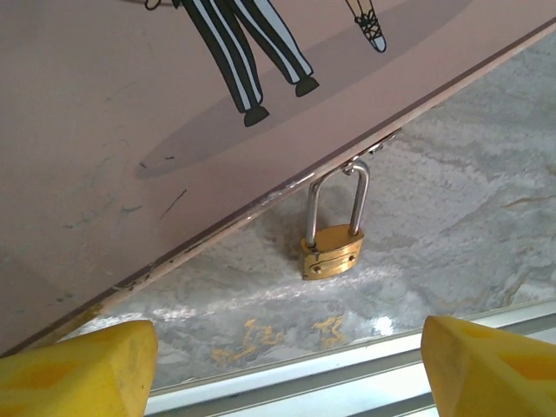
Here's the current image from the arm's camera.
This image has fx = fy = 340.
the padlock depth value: 16.5cm
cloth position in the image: Can't see any cloth
